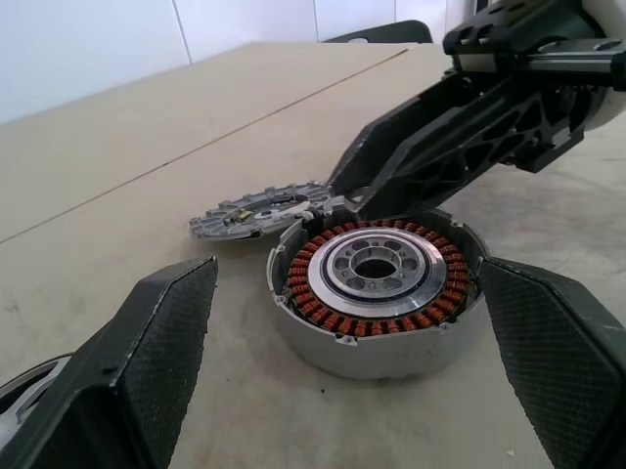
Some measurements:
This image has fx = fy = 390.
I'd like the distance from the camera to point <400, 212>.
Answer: Roughly 14.5 cm.
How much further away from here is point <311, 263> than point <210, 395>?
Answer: Roughly 2.5 cm.
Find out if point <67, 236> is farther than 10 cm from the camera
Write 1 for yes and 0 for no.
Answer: 1
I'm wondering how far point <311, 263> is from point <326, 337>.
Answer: Roughly 4.7 cm.
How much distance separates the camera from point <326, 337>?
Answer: Roughly 13.3 cm.
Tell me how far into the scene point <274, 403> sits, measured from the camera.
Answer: Roughly 14.3 cm.
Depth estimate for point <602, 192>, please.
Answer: Roughly 23.1 cm.
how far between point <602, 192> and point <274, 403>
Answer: Roughly 22.7 cm.
